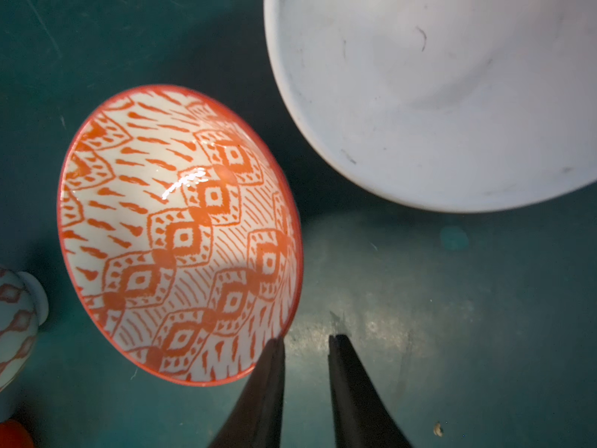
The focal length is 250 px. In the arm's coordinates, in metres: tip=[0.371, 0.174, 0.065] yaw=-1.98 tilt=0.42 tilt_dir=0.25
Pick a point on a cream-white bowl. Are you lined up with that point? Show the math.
Cream-white bowl: at (466, 96)
Where the gripper would land: (335, 293)
Error right in the picture ≈ 0.056 m
Error up in the picture ≈ 0.095 m
Picture right, in the arm's axes = (cos(yaw), sin(yaw)) = (cos(-1.98), sin(-1.98)) = (-0.398, -0.917)
Picture up, in the arm's axes = (-sin(yaw), cos(yaw)) = (0.917, -0.398)
Move = error right × picture right + error up × picture up = 0.056 × (-0.398, -0.917) + 0.095 × (0.917, -0.398) = (0.065, -0.089) m
New position = tip + move = (0.371, 0.174) + (0.065, -0.089) = (0.436, 0.085) m
Distance to move = √(0.065² + (-0.089)²) = 0.110 m
Lined up (within 0.02 m)? 0.110 ≥ 0.02, so no
